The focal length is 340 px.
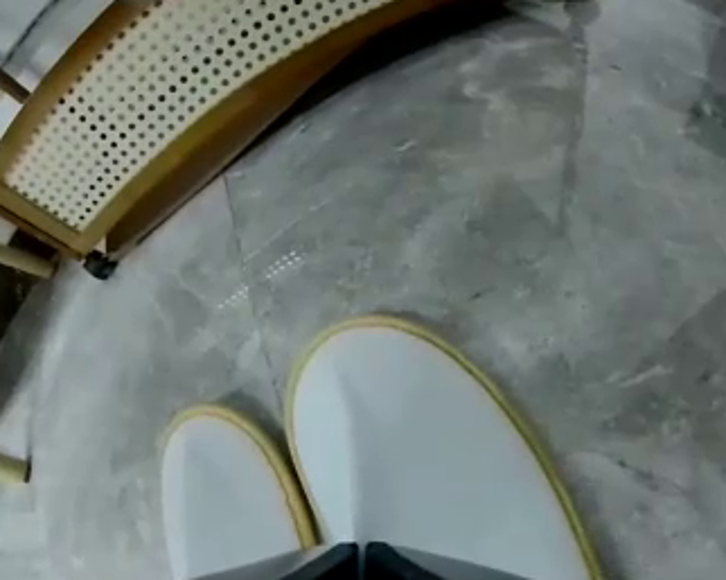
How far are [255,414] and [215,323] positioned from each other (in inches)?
3.53

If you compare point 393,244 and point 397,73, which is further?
point 397,73

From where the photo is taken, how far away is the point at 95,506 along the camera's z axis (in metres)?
0.218

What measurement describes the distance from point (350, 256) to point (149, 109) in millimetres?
245

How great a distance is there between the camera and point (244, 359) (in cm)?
22.2

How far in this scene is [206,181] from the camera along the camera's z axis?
37.3 centimetres

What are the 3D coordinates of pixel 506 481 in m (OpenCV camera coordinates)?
(0.063, 0.080, 0.125)

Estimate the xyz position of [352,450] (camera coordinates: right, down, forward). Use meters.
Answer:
(-0.005, 0.077, 0.153)

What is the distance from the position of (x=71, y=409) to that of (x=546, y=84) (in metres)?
0.562

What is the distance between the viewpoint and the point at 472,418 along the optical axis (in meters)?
0.143

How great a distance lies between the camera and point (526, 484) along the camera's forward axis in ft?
0.398

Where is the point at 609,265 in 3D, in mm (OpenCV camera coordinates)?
(128, -19, 160)

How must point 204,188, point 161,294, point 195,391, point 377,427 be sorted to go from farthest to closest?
1. point 204,188
2. point 161,294
3. point 195,391
4. point 377,427

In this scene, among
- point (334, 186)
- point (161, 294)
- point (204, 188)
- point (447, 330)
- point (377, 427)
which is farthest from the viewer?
point (204, 188)

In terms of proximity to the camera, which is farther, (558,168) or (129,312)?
(129,312)

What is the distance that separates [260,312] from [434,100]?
22.8 centimetres

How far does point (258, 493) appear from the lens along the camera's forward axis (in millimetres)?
154

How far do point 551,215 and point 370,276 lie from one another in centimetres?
11.2

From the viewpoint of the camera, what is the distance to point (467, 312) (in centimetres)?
17.7

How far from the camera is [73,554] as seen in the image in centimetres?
20.5

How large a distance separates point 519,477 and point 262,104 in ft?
1.208

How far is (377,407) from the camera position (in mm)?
159
